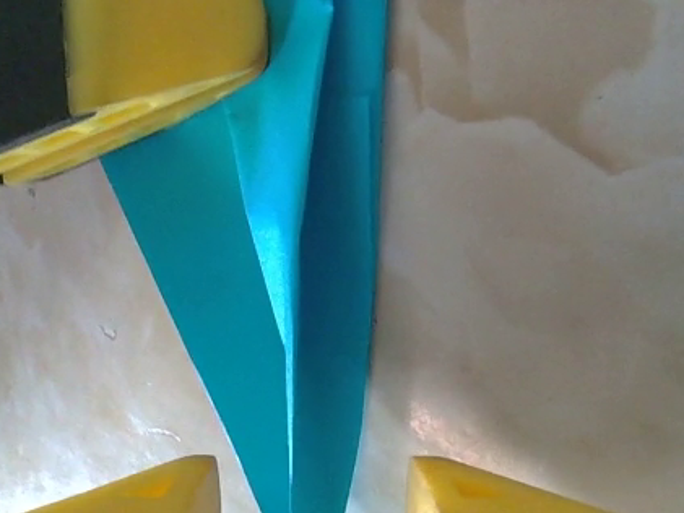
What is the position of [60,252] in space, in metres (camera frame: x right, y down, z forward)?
(-0.084, -0.001, 0.187)

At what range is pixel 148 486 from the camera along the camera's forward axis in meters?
0.079

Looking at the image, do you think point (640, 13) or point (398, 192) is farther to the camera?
point (398, 192)

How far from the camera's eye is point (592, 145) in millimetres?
98

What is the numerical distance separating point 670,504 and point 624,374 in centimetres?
1.9

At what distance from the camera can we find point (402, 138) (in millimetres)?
117

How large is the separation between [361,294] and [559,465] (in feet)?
0.145

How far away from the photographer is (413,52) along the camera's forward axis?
115 millimetres

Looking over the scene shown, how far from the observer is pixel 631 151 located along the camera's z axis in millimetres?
95

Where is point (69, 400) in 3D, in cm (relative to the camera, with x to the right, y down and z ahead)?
(-8.2, 4.3, 18.9)

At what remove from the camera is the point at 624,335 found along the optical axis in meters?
0.097

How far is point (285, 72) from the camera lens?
0.123 metres

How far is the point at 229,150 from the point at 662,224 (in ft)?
0.284

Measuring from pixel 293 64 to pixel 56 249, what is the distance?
0.108 metres

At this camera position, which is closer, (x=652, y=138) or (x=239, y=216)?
(x=652, y=138)

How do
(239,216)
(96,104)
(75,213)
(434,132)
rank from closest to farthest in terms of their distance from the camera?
(96,104) < (434,132) < (239,216) < (75,213)

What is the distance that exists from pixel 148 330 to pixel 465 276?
9.0 centimetres

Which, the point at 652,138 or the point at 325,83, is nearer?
the point at 652,138

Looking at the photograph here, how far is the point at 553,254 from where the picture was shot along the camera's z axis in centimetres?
10.3

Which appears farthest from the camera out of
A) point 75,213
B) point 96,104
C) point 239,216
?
point 75,213

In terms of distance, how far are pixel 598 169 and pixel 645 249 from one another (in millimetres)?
14

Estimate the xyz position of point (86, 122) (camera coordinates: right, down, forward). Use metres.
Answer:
(-0.040, -0.021, 0.099)

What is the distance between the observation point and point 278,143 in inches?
4.91
